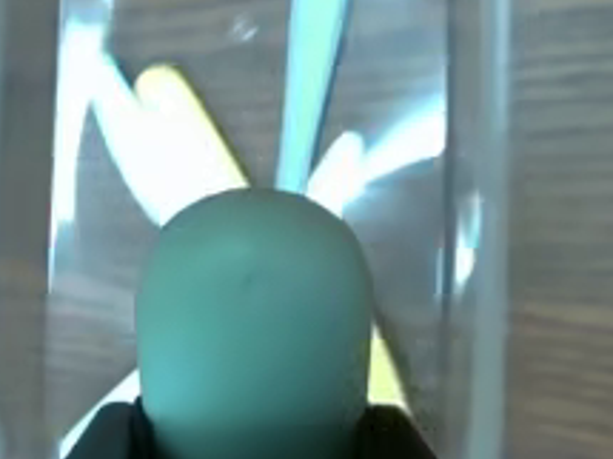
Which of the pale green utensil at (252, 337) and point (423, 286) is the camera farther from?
Of the two, the pale green utensil at (252, 337) and point (423, 286), the farther is point (423, 286).

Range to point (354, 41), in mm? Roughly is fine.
Point (354, 41) has a depth from the camera of 360mm.

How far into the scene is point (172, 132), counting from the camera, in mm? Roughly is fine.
The range from the camera to point (172, 132) is 368mm.

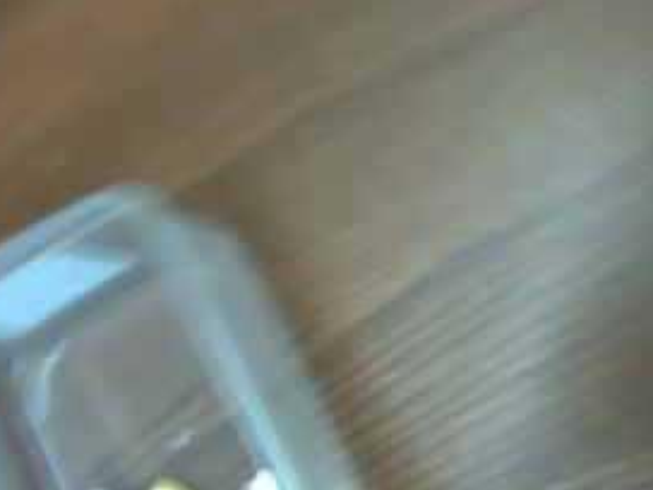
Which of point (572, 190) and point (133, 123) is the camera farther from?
Of the two, point (572, 190) and point (133, 123), the farther is point (133, 123).

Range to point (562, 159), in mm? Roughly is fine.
Point (562, 159) has a depth from the camera of 360mm.

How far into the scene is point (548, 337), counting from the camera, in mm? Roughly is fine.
The range from the camera to point (548, 337) is 359mm.

